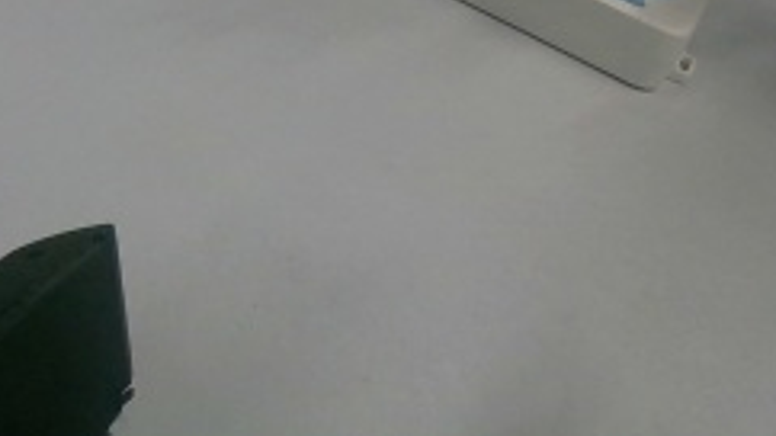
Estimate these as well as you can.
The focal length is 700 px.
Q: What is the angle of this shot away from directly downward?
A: 46 degrees
